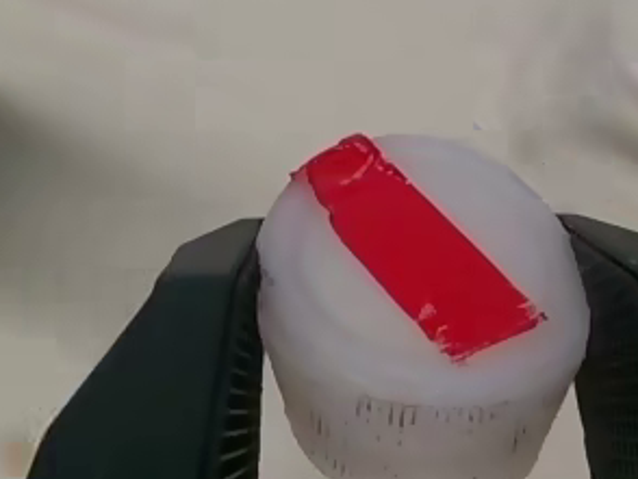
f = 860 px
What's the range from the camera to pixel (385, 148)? roughly 9.0cm
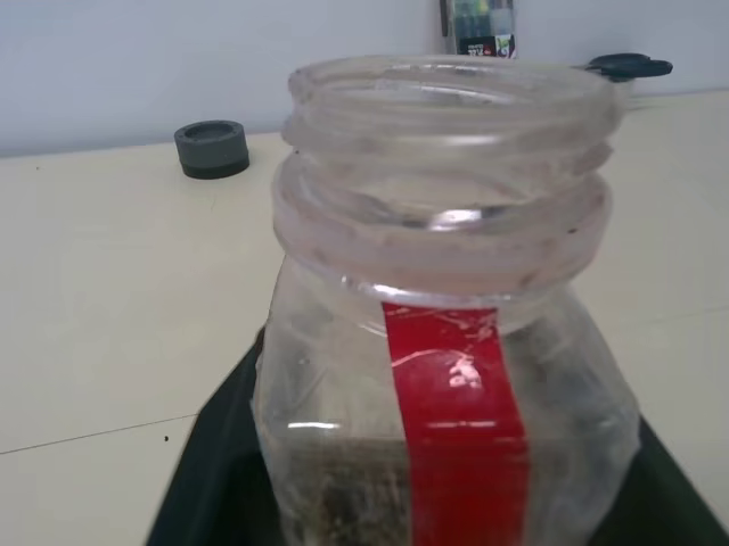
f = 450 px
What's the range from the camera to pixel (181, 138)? roughly 42.6cm
